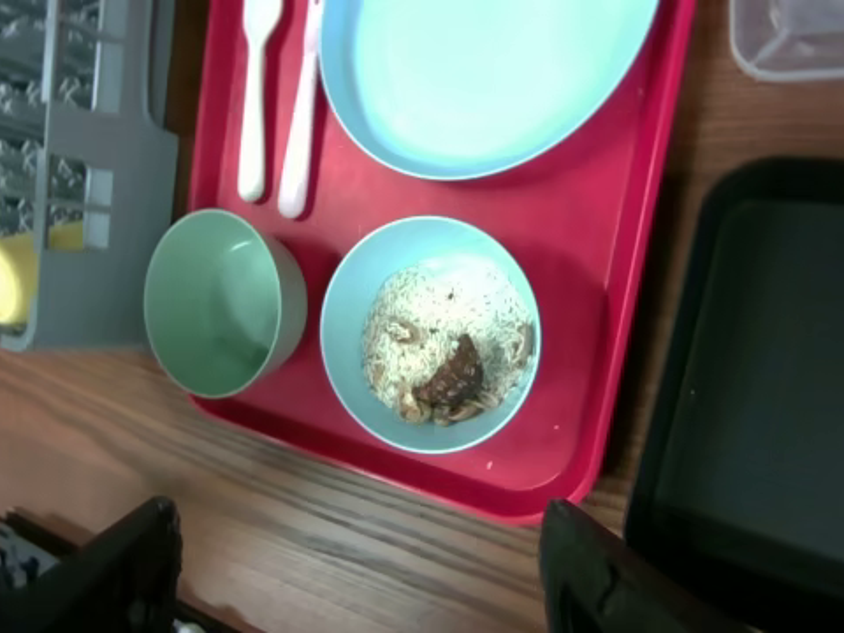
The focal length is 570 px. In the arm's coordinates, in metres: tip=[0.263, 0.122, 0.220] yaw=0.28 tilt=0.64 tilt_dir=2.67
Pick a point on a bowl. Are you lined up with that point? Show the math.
Bowl: pixel (225, 283)
Going straight down, the gripper lands at: (572, 378)
Offset right in the picture ≈ -0.233 m
Offset up in the picture ≈ 0.054 m
Picture right, in the arm's axes = (cos(yaw), sin(yaw)) = (cos(0.28), sin(0.28)) = (0.961, 0.276)
Picture up, in the arm's axes = (-sin(yaw), cos(yaw)) = (-0.276, 0.961)
Move = offset right × picture right + offset up × picture up = -0.233 × (0.961, 0.276) + 0.054 × (-0.276, 0.961) = (-0.239, -0.012) m
New position = tip + move = (0.263, 0.122) + (-0.239, -0.012) = (0.024, 0.110) m
Distance to move = √((-0.239)² + (-0.012)²) = 0.239 m
Lined up (within 0.02 m)? 0.239 ≥ 0.02, so no
